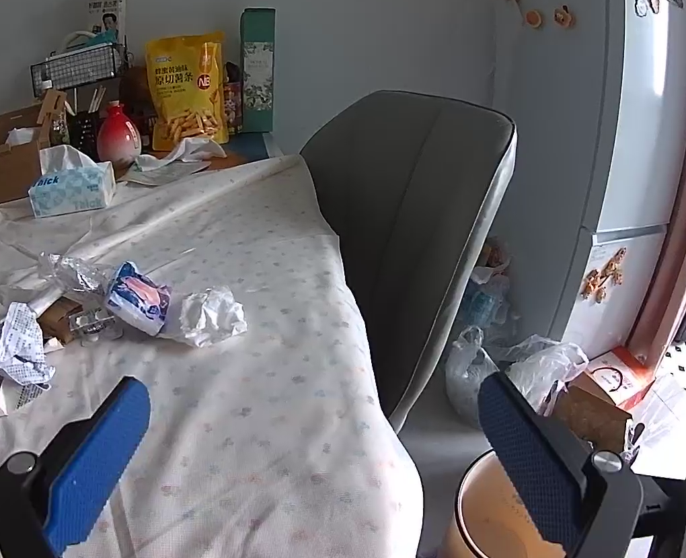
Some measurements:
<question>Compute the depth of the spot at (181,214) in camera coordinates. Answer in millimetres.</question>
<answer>About 561 millimetres</answer>
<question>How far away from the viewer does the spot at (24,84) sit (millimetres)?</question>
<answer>About 881 millimetres</answer>
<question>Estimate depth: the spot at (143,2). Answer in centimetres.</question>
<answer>About 88.2 centimetres</answer>
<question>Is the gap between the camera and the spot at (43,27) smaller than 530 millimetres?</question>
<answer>No</answer>
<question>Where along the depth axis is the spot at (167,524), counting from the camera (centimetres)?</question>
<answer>About 18.9 centimetres</answer>
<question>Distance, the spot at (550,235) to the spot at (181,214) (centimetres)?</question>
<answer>About 100.8 centimetres</answer>
